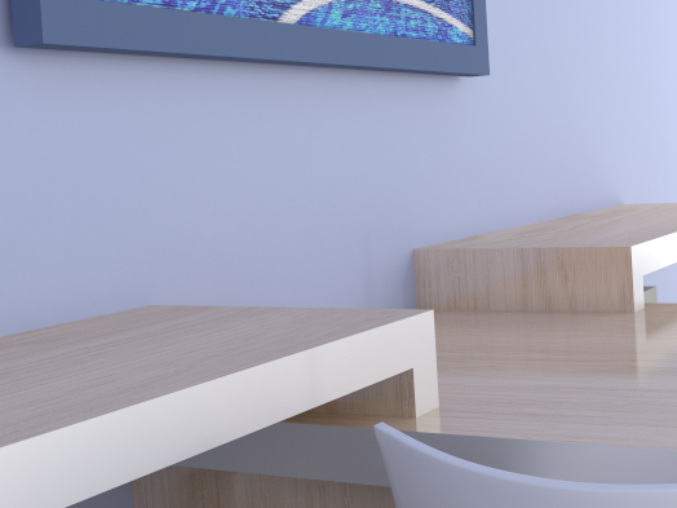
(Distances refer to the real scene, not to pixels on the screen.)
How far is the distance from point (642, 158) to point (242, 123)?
6.69 feet

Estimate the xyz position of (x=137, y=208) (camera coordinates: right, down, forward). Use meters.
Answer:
(-0.28, -0.07, 1.66)

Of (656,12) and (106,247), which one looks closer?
(106,247)

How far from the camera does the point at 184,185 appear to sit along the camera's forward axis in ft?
5.71

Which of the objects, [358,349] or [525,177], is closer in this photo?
[358,349]

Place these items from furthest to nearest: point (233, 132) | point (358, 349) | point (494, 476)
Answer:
1. point (233, 132)
2. point (358, 349)
3. point (494, 476)

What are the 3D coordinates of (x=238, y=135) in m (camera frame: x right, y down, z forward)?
(-0.16, -0.19, 1.85)

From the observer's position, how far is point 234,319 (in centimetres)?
147

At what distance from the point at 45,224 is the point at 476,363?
0.64m

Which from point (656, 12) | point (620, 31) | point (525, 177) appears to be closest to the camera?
point (525, 177)

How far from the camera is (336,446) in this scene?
1.39 m

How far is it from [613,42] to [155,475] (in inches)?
87.5

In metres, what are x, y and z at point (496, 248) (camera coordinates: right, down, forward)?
(0.31, -0.01, 2.21)

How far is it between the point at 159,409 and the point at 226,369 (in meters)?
0.12

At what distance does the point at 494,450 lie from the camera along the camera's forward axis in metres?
1.27

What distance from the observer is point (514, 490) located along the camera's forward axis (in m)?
0.93

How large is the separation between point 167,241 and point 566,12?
1697mm

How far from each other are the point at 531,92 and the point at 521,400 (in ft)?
5.01

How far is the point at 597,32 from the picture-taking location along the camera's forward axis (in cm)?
323

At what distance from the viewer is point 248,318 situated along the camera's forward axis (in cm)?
147

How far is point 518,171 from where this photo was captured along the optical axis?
2.76 meters

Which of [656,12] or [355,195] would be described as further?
[656,12]

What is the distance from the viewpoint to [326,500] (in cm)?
148
